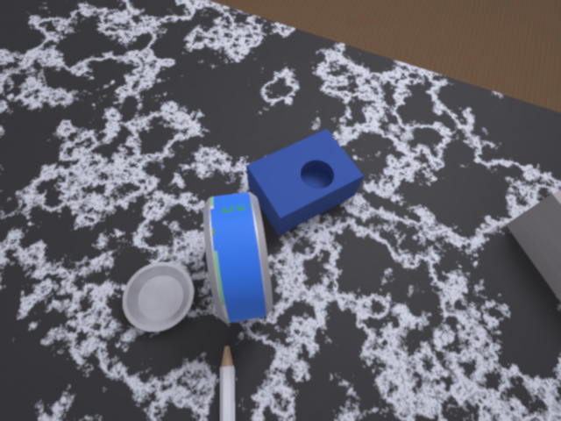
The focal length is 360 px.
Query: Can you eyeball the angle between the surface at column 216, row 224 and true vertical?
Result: About 81°
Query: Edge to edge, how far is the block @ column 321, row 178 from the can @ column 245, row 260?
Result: About 1.2 centimeters
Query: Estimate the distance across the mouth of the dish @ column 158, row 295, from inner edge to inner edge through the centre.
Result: About 4.6 centimeters
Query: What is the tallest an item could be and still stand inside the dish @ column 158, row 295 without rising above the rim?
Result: About 0.7 centimeters
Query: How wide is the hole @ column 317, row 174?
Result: About 2.7 centimeters
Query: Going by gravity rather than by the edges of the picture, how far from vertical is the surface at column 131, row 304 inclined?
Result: About 43°
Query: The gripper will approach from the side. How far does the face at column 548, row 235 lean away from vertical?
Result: About 0°
